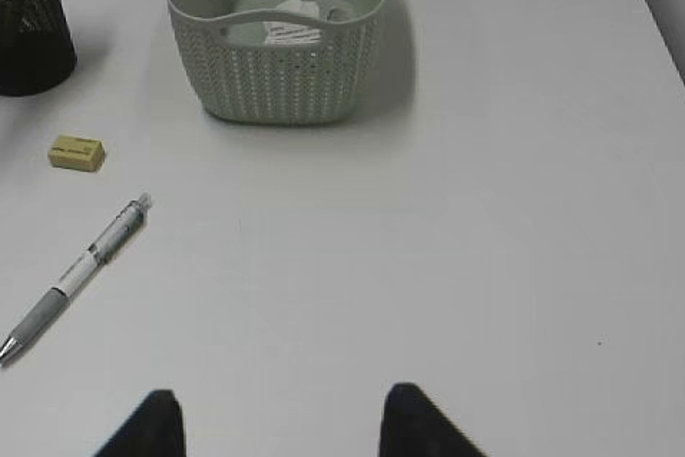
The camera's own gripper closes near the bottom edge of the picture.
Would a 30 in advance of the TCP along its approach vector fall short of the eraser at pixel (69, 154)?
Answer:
no
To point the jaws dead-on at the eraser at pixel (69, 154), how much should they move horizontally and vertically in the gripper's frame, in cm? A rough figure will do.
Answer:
left: 14 cm; down: 4 cm
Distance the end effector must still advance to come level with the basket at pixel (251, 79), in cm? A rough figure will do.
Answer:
about 40 cm
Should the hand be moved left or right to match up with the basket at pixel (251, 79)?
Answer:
left
